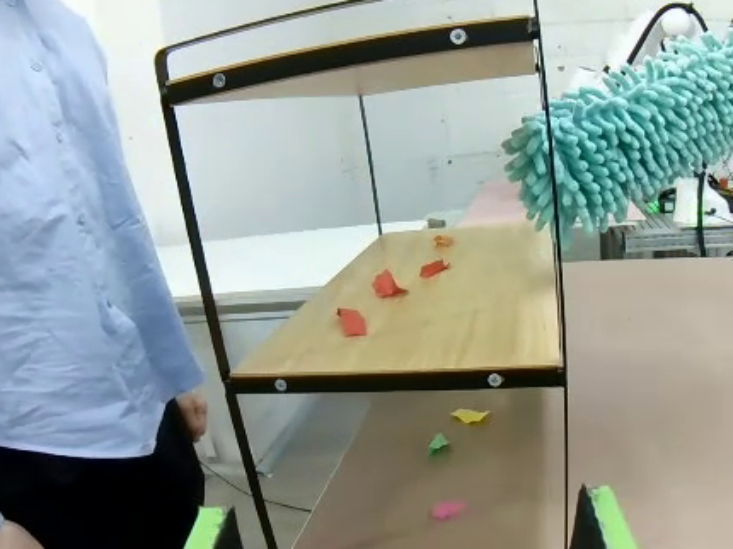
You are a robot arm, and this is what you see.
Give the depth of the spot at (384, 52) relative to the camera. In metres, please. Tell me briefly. Seen from the camera, the spot at (384, 52) lies at a depth of 0.294 m.
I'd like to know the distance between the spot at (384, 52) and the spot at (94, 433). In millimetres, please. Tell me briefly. A string stretched from the spot at (384, 52) to the spot at (94, 433) would measure 492 mm.
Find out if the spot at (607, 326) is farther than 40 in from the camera No
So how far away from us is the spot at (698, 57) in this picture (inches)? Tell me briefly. Measured from the camera, the spot at (698, 57) is 17.8 in away.
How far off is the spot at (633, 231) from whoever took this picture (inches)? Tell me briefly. The camera sees the spot at (633, 231) at a depth of 74.2 in.
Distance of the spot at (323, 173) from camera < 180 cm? No
